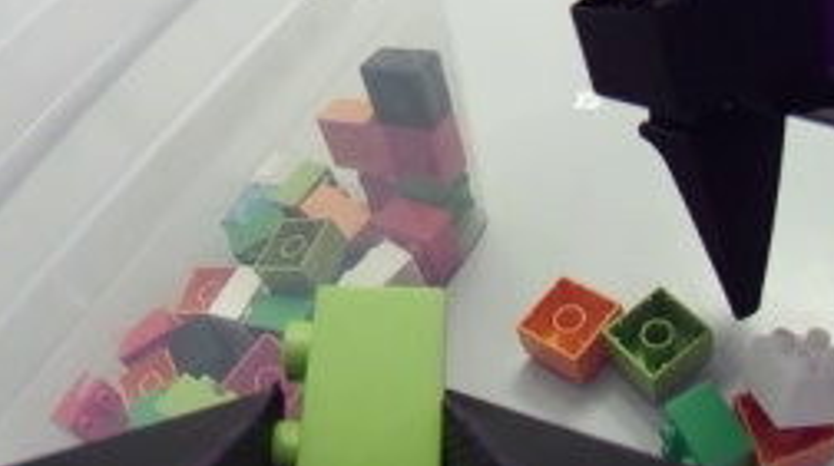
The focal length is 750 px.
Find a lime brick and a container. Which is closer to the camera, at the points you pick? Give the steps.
Lime brick: at (382, 404), depth ≈ 9.9 cm
Container: at (41, 196), depth ≈ 33.8 cm
Compare the depths: 9.9 < 33.8
Answer: lime brick
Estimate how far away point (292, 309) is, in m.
0.263
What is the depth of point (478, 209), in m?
0.362
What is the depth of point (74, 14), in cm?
34.3
